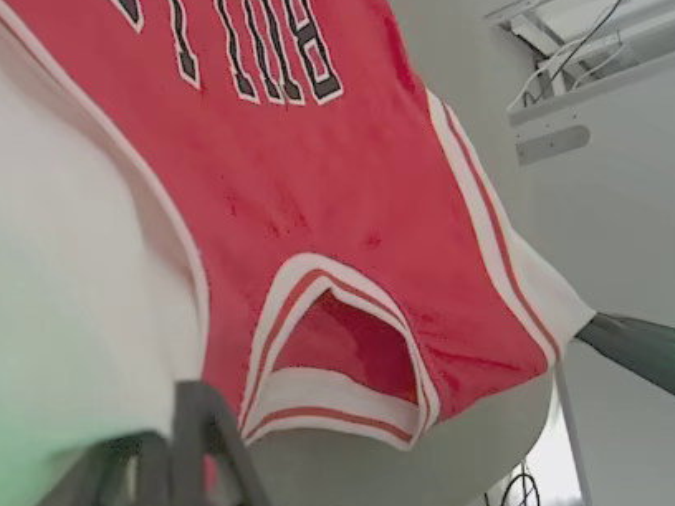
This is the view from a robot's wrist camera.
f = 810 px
[request] How far is the point at (186, 111) from where the picture was taken?
[reply] About 0.239 meters.
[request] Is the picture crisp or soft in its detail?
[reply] It is rather soft, with blurred detail, especially in the lower left corner.
[request] How far back from the lens is pixel (255, 83)?
[reply] About 0.280 meters.
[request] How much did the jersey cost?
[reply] Can't tell from the photo.
[request] I'd like the distance from the camera to pixel (381, 359).
[reply] About 0.302 meters.
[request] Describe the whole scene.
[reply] A red sleeveless jersey with white and red striped trim and dark lettering outlined in white fills much of the view, appearing upside down. Dark gripper parts show at the lower left and the right edge, with white fabric or material on the left. The background is pale grey, with some cables and a metal fixture at the upper right.
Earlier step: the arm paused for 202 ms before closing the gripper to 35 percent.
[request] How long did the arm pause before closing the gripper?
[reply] 202 ms
